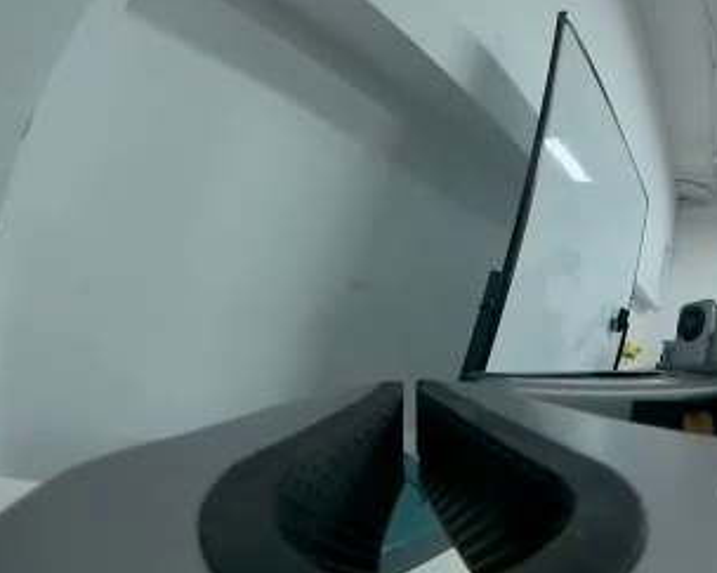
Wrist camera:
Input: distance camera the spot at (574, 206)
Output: About 64.8 centimeters.
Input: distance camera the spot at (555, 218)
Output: About 59.6 centimeters.
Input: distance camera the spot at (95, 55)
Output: About 37.4 centimeters.
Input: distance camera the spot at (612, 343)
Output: About 109.8 centimeters.
